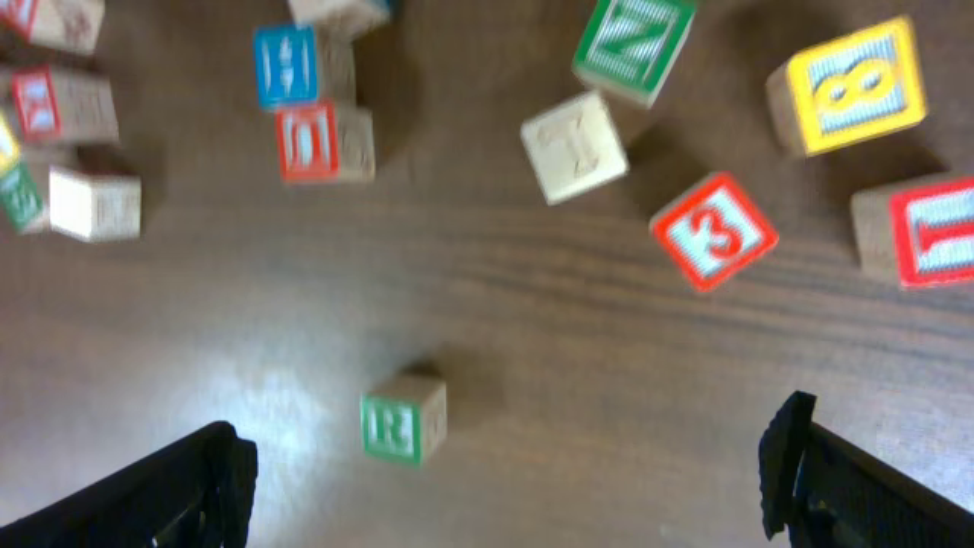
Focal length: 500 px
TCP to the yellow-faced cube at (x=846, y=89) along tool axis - 85 millimeters
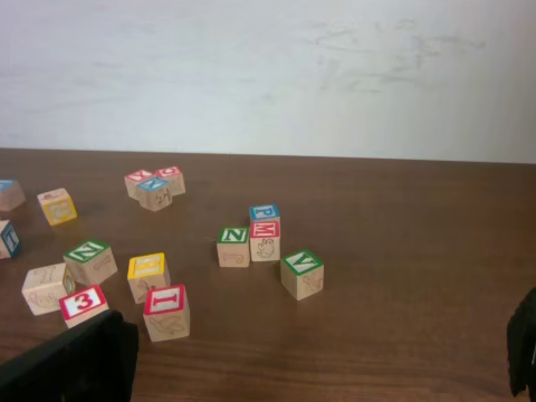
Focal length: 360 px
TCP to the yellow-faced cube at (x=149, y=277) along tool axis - 188 millimeters
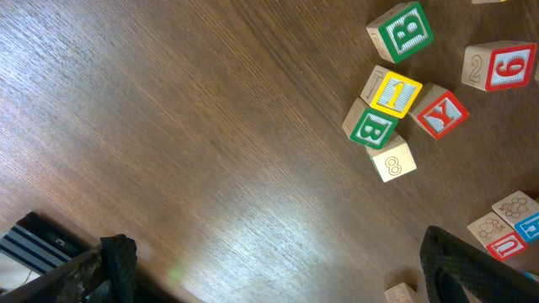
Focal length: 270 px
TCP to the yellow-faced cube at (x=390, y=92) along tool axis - 137 millimeters
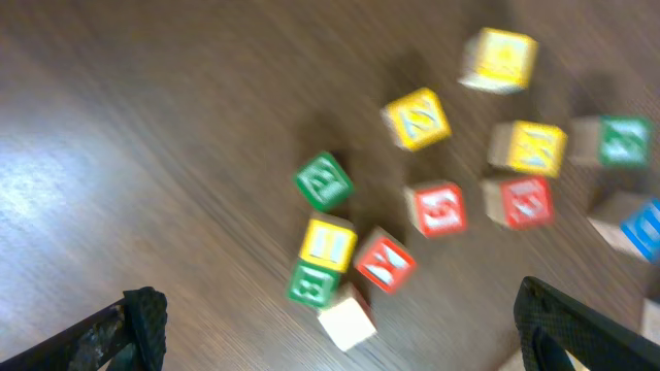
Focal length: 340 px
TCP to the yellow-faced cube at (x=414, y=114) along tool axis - 146 millimeters
